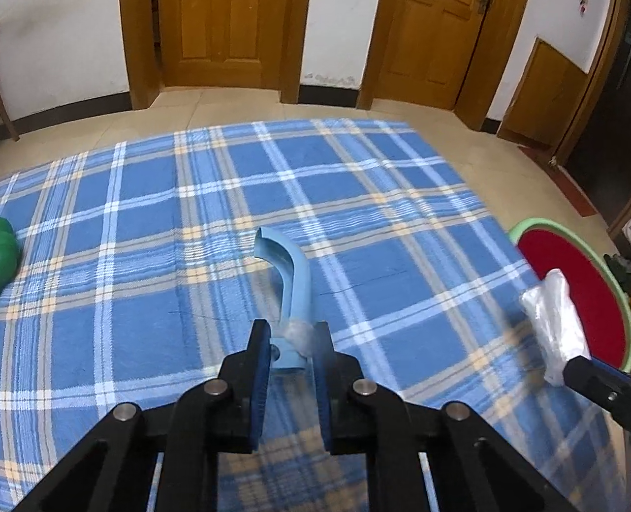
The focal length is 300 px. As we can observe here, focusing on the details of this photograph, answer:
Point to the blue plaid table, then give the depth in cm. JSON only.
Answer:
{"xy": [111, 271], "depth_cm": 16.9}

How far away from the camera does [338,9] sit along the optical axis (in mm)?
1152

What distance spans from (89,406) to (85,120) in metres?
1.968

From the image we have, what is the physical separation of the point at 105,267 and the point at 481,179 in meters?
1.648

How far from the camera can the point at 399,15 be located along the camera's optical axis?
1.357 meters

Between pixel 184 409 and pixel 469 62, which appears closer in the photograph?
pixel 184 409

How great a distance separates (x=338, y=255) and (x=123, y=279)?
0.146m

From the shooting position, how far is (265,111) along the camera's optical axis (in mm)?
1473

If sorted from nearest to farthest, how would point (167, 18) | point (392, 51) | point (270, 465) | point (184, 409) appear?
point (184, 409), point (270, 465), point (167, 18), point (392, 51)

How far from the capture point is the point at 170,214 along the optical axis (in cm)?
20.8

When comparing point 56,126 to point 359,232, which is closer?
point 359,232

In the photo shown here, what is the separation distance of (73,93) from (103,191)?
1827 millimetres

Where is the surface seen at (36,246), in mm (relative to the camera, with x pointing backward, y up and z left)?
(-167, 7, 225)

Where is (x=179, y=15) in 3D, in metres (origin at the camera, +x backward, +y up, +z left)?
(-1.236, 1.437, 0.779)

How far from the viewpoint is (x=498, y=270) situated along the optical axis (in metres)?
0.220

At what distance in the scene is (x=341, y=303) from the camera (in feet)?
0.601

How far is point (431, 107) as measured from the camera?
75.75 inches

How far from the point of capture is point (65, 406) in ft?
0.361
